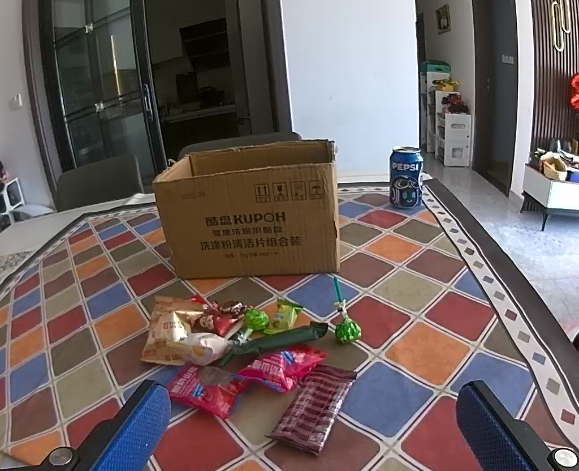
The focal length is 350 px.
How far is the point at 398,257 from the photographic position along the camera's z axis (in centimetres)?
47.3

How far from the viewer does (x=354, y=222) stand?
0.597 meters

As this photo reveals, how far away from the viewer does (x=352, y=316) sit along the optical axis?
369 mm

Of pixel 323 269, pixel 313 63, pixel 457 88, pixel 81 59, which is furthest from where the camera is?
pixel 457 88

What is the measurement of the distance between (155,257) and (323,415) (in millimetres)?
420

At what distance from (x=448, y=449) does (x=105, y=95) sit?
6.992 ft

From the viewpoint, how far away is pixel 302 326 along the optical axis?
1.140ft

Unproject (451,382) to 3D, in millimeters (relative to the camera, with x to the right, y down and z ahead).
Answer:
(142, 127, 262)

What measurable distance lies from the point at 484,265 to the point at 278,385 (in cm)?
33.4

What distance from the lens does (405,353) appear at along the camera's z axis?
309 millimetres

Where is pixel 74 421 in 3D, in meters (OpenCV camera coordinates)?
(-0.220, 0.176, 0.264)

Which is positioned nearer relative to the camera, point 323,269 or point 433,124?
point 323,269

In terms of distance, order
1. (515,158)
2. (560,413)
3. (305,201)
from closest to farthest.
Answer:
(560,413), (305,201), (515,158)

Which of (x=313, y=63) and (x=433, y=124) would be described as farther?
(x=433, y=124)

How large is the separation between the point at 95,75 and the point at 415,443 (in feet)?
7.107

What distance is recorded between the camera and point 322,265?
0.447 meters

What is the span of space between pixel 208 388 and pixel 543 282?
1.860 m

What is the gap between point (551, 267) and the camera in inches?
62.63

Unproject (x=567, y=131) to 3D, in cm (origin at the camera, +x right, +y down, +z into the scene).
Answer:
(208.1, -88.5, 195.2)

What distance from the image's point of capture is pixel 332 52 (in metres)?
1.406

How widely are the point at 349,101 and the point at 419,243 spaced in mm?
1182

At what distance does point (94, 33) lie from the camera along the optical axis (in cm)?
151.6

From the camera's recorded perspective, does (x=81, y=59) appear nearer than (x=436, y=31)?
Yes
